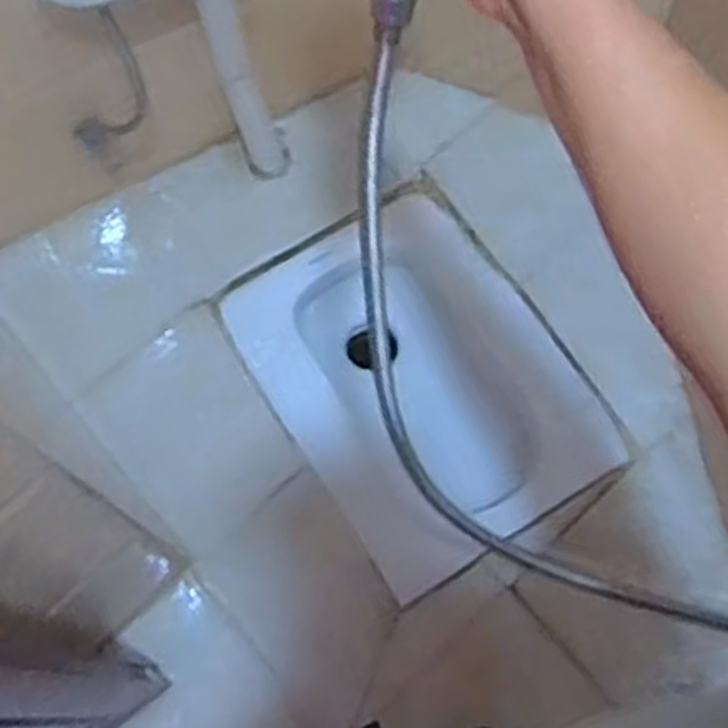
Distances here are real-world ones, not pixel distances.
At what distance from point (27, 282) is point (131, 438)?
0.944 feet

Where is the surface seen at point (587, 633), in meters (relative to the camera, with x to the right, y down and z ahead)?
(0.280, 0.337, 1.294)

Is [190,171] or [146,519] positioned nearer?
[146,519]

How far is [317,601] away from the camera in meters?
1.350

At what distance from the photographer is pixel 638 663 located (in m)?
1.267

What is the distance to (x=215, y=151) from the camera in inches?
60.38

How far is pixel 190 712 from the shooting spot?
1.301 metres

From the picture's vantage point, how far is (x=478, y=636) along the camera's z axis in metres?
1.315

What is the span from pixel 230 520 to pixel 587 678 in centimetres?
50.4

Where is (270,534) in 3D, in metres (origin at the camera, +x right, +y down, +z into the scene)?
(-0.125, 0.228, 1.382)

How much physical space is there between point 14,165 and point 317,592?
73.1 centimetres

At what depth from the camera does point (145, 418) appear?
1.469 m

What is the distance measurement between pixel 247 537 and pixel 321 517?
0.103 meters

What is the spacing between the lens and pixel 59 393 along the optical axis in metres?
1.460

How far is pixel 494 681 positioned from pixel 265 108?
870mm

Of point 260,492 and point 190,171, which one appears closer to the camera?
point 260,492

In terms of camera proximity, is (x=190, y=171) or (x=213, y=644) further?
(x=190, y=171)

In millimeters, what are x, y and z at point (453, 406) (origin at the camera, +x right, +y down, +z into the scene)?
(125, 60, 1435)

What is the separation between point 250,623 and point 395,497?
248 millimetres

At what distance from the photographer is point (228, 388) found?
145.9 cm

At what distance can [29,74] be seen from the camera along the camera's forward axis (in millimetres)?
1333
